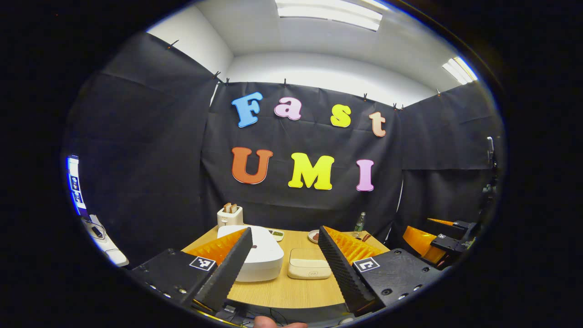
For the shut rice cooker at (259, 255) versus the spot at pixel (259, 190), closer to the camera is the shut rice cooker at (259, 255).
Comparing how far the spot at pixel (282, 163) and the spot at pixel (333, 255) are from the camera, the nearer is the spot at pixel (333, 255).
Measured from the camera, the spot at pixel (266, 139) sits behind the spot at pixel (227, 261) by 96.5 centimetres.
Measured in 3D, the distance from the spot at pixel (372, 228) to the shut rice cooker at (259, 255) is 97.1 centimetres.
